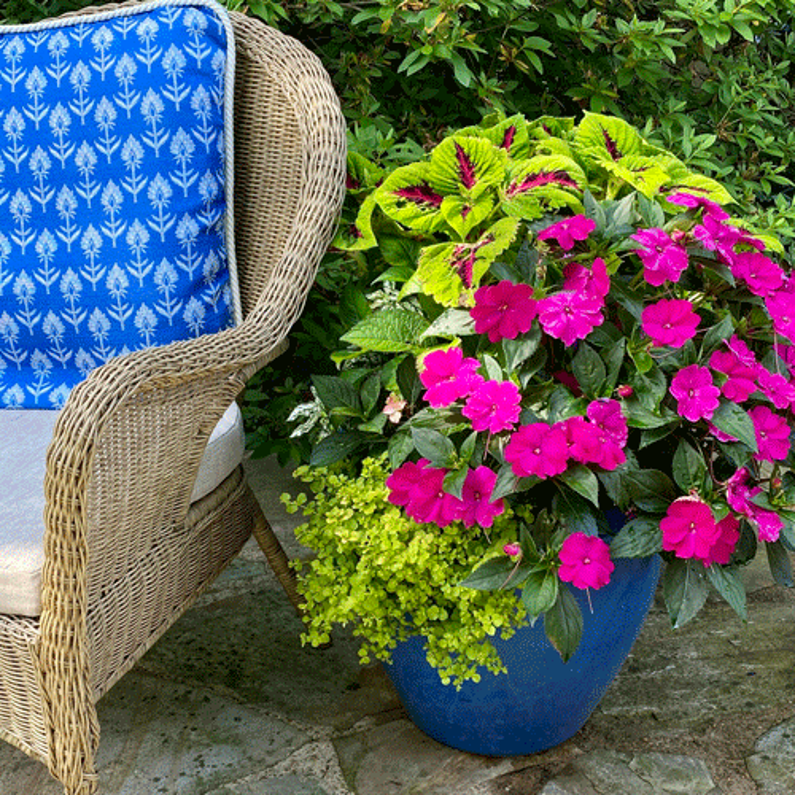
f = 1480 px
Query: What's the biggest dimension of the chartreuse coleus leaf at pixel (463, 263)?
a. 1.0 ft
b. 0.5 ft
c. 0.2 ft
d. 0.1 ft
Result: b
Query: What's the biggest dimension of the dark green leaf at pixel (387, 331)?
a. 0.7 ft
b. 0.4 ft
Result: b
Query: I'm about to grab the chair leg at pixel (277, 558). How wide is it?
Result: 0.1 ft
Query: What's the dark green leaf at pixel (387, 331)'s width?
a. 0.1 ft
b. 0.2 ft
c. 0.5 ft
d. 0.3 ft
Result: b
